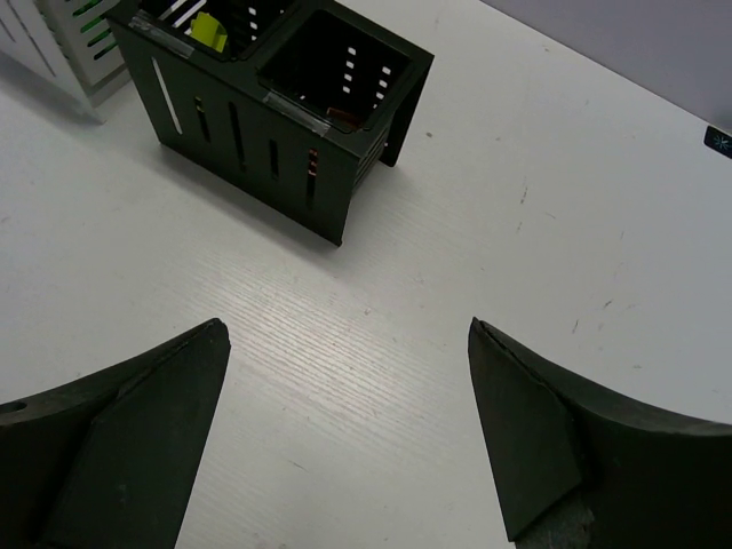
the white container seen at column 62, row 39 side-to-side offset relative to the gripper: 222 mm to the left
gripper tip distance to the black container seen at column 291, row 113: 177 mm
remaining stroke from fingertips to the white container seen at column 62, row 39: 265 mm
